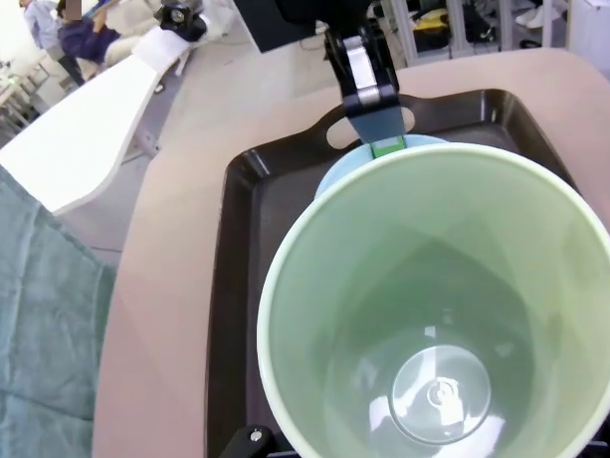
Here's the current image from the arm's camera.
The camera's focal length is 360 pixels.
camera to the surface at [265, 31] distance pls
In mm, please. 163 mm.
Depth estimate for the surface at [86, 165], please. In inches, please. 22.9 in.
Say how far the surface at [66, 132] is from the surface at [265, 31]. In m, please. 0.817 m.
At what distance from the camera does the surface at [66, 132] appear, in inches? 28.8 in.
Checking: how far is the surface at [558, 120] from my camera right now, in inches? 11.1 in.
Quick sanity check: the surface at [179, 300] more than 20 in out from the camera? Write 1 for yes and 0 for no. 0
